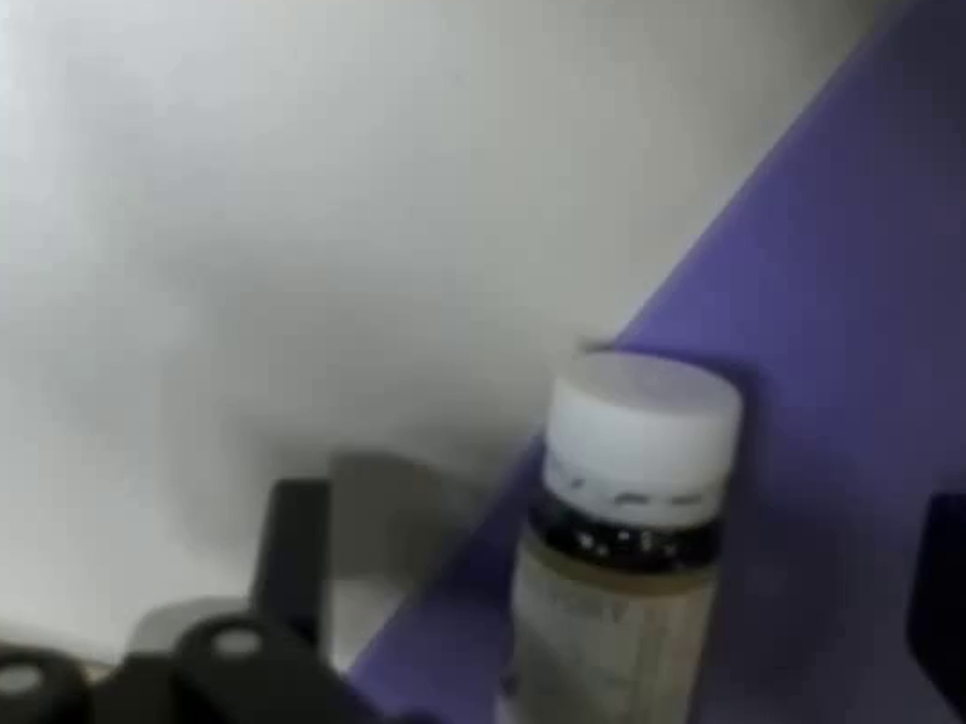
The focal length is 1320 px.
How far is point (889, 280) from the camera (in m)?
0.164
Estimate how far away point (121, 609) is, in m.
0.180
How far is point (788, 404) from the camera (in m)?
0.170
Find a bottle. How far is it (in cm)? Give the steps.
Location: (620, 543)
Edges: (513, 575), (708, 611)
Size in pixels = √((708 − 513)² + (611 − 575)²) = 198 px
Physical size ≈ 2.3 cm
Depth = focal length × physical size / size in pixels = 1320 × 2.3 / 198 = 15.3 cm
